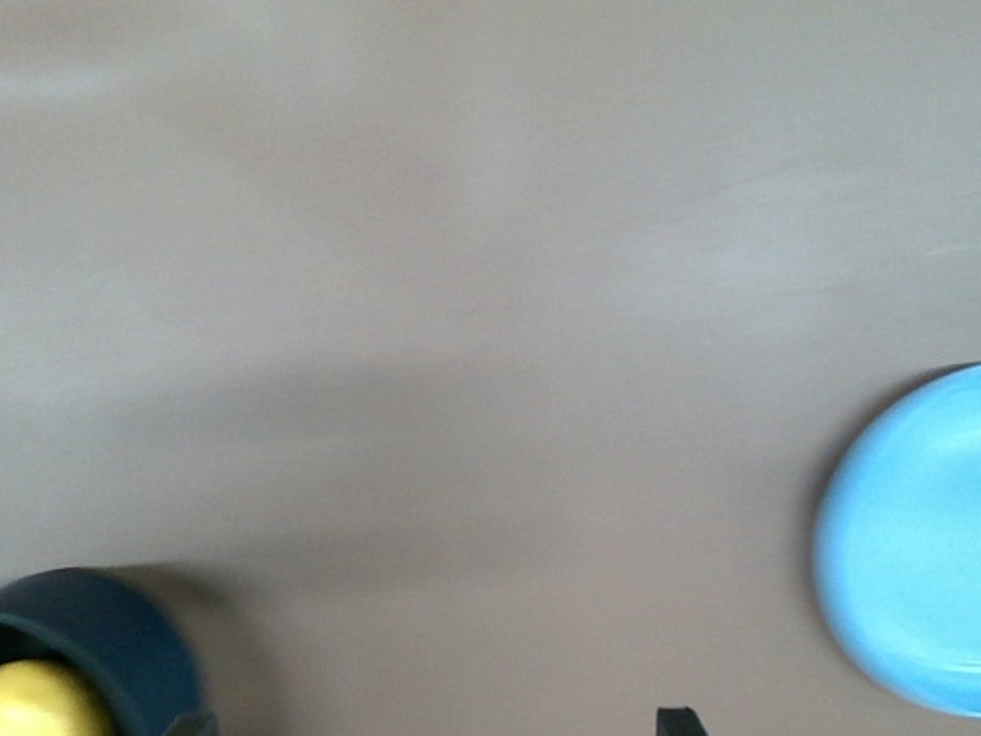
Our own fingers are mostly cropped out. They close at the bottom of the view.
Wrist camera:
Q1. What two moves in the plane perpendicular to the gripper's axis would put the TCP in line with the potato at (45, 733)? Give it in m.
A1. Go 0.228 m left and 0.120 m down.

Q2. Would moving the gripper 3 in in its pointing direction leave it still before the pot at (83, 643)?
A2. yes

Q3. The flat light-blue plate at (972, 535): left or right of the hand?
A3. For the flat light-blue plate at (972, 535), it's right.

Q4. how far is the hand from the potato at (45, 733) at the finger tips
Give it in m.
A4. The gap is 0.342 m.

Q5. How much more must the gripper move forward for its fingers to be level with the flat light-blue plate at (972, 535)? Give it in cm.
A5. 23.6 cm in the pointing direction.

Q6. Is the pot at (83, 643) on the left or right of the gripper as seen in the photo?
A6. Left.

